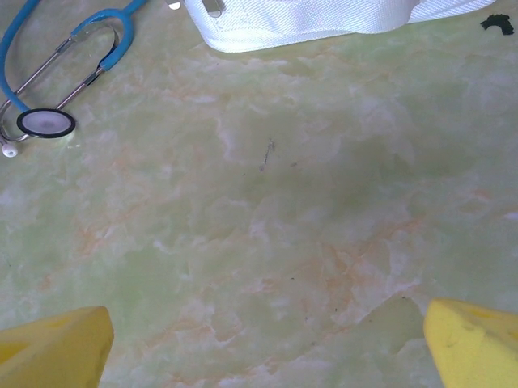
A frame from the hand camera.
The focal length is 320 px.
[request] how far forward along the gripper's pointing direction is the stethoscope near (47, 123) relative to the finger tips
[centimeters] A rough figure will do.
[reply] 23 cm
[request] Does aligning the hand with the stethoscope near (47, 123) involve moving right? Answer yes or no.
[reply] no
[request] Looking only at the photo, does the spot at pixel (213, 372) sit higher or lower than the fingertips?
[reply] lower
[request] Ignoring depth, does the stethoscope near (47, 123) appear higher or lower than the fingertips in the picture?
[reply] higher
